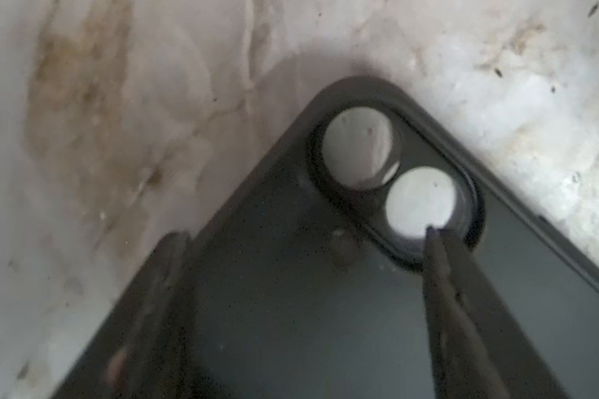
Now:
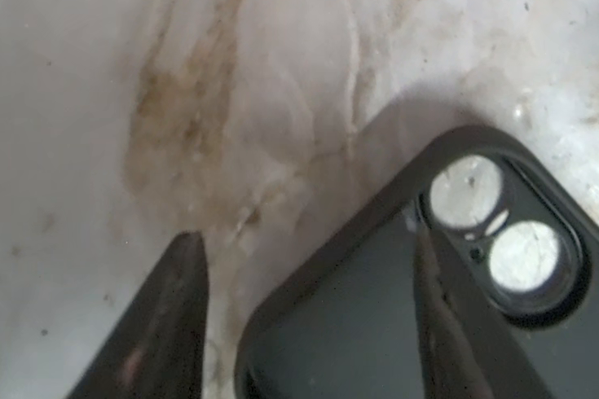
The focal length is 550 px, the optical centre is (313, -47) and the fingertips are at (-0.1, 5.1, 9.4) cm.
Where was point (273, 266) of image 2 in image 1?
[175, 225]
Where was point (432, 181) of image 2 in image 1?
[322, 133]
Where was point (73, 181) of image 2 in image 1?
out of view
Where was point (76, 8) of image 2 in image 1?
out of view
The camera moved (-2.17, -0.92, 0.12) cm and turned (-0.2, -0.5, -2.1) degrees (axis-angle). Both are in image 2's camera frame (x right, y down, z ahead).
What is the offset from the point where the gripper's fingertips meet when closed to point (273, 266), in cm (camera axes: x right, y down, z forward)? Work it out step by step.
Match in image 1: (175, 225)
Lens distortion: small
With the camera's turn undone = (175, 225) rotated by (0.2, 0.5, 2.1) degrees = (171, 217)
Shift in x = 171 - 273 = -102 px
Pixels from centre = 171 - 313 = -142 px
Depth = (focal length * move right - pixels from centre * move ahead) / shift = (550 * (-2.17) - (-142) * 0.12) / (-102) = (-1193.5 - (-17.04)) / (-102) = -1176.46 / (-102) = 11.5 cm
Right of the camera ~ -0.8 cm
Down from the camera ~ 6.1 cm
Offset = (right, down, depth) - fingertips = (-0.8, 6.1, 11.5) - (-0.1, 5.1, 9.4) = (-0.7, 1.0, 2.1) cm
Between the fingers? no
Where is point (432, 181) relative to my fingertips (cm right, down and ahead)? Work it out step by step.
Match in image 1: (322, 133)
Lens distortion: small
With the camera's turn undone = (322, 133) rotated by (0.2, 0.5, 2.1) degrees = (320, 131)
Shift in x = 320 - 432 = -112 px
Pixels from centre = 320 - 313 = 7 px
Depth = (focal length * move right - pixels from centre * move ahead) / shift = (550 * (-2.17) - 7 * 0.12) / (-112) = (-1193.5 - 0.84) / (-112) = -1194.34 / (-112) = 10.7 cm
Right of the camera ~ 2.3 cm
Down from the camera ~ 4.1 cm
Offset = (right, down, depth) - fingertips = (2.3, 4.1, 10.7) - (-0.1, 5.1, 9.4) = (2.4, -1.0, 1.3) cm
Between the fingers? maybe
